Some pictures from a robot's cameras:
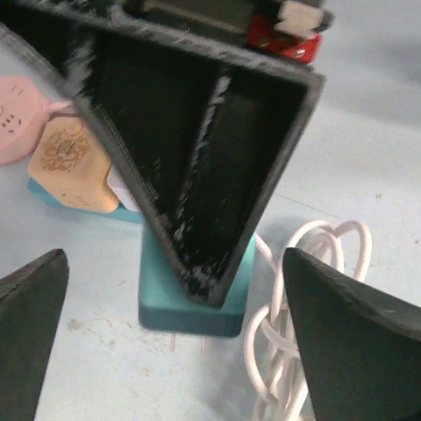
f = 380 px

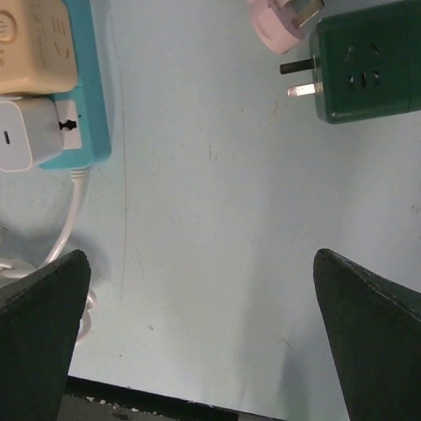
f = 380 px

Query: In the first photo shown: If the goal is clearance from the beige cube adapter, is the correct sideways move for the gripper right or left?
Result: right
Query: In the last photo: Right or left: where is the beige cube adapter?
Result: left
